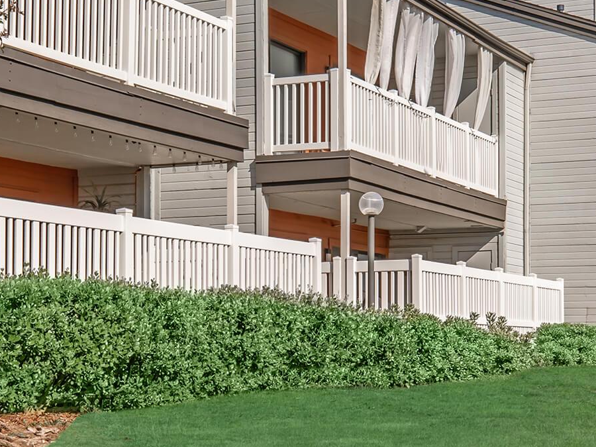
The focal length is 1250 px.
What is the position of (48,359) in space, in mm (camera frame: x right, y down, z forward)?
(-2307, 1259, 11431)

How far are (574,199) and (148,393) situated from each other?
17983mm

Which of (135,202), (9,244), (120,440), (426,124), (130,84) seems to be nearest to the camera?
(120,440)

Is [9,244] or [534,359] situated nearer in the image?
[9,244]

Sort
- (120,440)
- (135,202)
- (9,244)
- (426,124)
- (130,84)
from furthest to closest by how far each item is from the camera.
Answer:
1. (426,124)
2. (135,202)
3. (130,84)
4. (9,244)
5. (120,440)

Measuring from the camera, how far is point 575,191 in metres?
28.7

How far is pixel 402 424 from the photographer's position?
11738 millimetres

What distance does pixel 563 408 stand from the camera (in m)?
13.4

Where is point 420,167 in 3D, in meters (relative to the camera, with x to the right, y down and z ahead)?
(2.16, -0.97, 22.65)

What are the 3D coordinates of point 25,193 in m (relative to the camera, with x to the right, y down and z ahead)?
(-4.07, -0.46, 18.57)

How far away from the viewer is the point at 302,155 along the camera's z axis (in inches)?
775

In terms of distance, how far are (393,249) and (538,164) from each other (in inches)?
152

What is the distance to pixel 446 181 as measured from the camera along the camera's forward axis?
23.8 metres

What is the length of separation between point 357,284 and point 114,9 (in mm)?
6602

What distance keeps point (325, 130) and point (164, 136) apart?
452cm

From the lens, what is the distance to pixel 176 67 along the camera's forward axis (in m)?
16.3

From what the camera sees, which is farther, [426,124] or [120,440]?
[426,124]

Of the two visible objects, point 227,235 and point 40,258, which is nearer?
point 40,258

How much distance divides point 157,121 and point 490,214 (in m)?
11.6

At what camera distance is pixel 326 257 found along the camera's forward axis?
81.7 feet

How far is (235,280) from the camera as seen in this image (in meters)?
15.9

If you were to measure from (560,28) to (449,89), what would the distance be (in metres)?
5.26

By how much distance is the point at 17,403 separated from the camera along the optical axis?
36.5 feet
